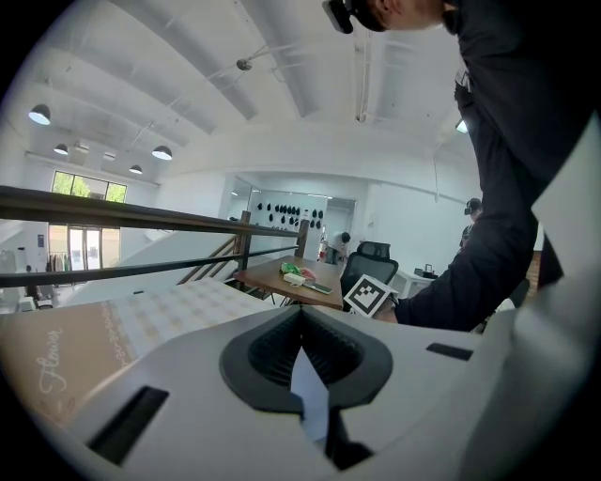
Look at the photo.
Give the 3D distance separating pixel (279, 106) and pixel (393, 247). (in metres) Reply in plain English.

The distance is about 3.69 metres.

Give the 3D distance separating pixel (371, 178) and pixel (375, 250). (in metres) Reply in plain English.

The distance is about 1.54 metres.

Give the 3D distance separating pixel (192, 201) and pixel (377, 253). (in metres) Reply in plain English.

The distance is about 4.84 metres.

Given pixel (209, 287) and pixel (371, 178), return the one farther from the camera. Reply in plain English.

My answer is pixel (371, 178).

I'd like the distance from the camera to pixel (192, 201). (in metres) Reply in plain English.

Maybe 3.67 metres.

